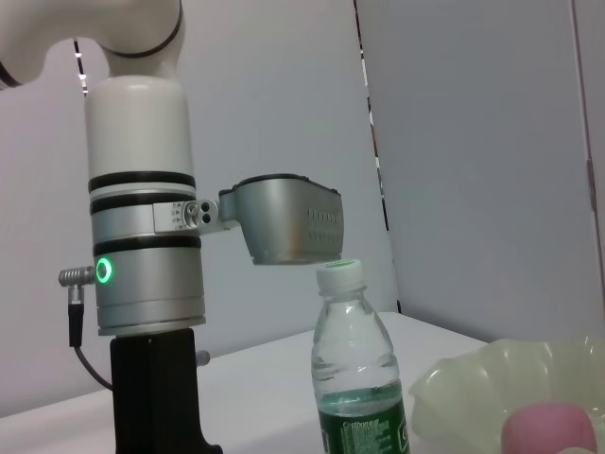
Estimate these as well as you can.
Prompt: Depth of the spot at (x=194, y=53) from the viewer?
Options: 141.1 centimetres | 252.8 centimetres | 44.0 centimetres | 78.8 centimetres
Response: 78.8 centimetres

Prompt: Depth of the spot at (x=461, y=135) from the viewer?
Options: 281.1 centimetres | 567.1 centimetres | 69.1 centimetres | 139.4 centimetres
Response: 69.1 centimetres

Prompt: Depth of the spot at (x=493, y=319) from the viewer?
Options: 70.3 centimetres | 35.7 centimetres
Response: 70.3 centimetres

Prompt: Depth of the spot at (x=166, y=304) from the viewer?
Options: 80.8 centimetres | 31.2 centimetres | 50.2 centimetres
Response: 31.2 centimetres

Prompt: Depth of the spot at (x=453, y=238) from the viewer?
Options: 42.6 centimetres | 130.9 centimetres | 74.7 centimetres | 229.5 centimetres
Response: 74.7 centimetres

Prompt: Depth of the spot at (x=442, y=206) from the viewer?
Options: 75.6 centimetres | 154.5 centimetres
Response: 75.6 centimetres

